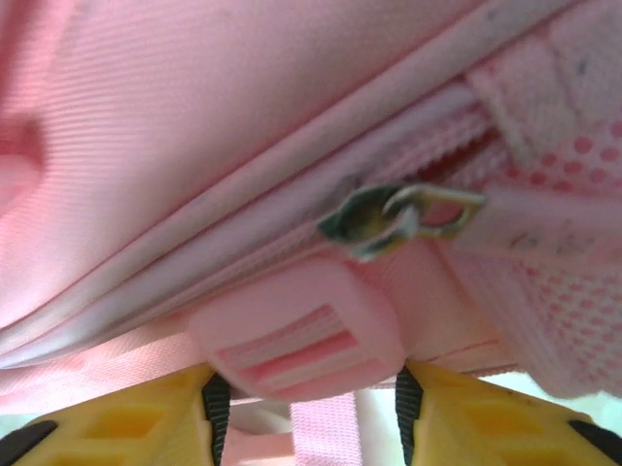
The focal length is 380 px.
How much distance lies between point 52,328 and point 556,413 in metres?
0.107

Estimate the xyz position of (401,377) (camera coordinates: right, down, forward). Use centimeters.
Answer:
(2.1, 3.3, 8.9)

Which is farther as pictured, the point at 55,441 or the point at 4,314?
the point at 4,314

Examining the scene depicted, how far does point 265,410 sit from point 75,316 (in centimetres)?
10.0

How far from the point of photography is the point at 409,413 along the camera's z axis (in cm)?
8.6

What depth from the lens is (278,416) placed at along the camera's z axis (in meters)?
0.162

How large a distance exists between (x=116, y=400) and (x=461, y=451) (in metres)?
0.061

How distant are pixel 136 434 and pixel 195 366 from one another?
0.021 meters

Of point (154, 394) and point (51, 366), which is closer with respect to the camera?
point (154, 394)

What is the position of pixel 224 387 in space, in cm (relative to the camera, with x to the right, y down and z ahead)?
(-2.1, 3.6, 9.2)

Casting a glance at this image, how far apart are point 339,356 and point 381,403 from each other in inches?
2.93

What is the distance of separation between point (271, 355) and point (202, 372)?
0.018 metres

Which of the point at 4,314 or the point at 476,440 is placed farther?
the point at 4,314

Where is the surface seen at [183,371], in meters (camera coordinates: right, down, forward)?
(-0.028, 0.030, 0.084)

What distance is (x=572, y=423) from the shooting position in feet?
0.203

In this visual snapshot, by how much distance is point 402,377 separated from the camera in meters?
0.089

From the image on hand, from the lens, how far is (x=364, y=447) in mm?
148

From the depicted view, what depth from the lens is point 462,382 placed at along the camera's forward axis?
7.7 centimetres

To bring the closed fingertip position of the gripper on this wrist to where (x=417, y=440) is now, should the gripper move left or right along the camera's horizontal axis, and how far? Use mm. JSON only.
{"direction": "right", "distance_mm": 22}

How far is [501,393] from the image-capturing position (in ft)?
0.238

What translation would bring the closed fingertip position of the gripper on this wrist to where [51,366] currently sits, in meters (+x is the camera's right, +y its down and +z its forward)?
(-0.069, -0.001, 0.006)

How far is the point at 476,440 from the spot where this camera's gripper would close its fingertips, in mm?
43

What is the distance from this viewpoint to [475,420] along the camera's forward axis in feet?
0.226

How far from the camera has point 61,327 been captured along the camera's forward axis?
0.088m
